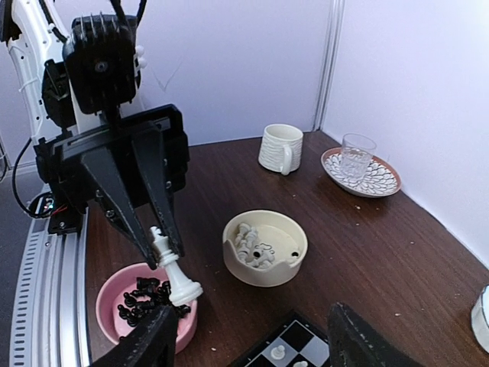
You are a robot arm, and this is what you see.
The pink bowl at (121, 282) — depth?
29.9 cm.
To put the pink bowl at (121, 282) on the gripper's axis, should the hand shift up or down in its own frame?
Down.
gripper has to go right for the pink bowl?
No.
